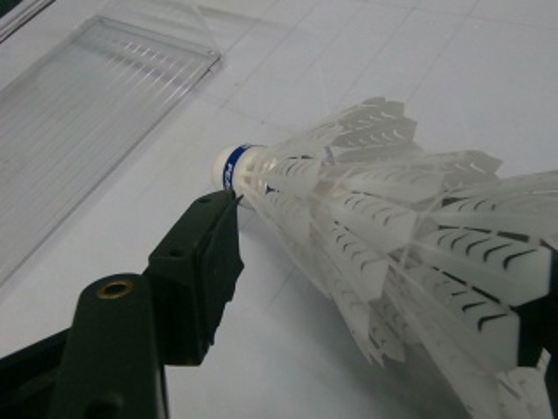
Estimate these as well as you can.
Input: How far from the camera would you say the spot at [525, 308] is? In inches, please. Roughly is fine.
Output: 3 inches
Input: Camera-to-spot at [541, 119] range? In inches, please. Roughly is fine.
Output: 6 inches
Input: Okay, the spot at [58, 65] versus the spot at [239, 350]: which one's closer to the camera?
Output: The spot at [239, 350]
